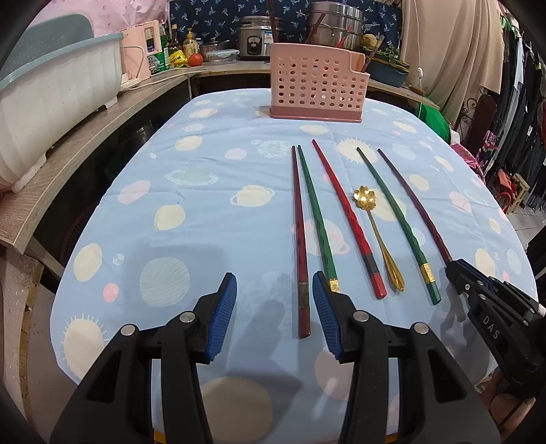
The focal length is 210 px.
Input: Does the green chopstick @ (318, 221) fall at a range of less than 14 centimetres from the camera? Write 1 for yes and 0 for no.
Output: 0
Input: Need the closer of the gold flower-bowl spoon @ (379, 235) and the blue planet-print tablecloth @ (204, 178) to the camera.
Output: The gold flower-bowl spoon
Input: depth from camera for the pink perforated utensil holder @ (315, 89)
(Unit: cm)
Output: 32 centimetres
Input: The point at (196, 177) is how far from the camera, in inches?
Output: 9 inches
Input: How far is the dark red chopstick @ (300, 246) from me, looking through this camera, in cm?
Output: 17 centimetres
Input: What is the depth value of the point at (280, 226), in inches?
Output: 7 inches
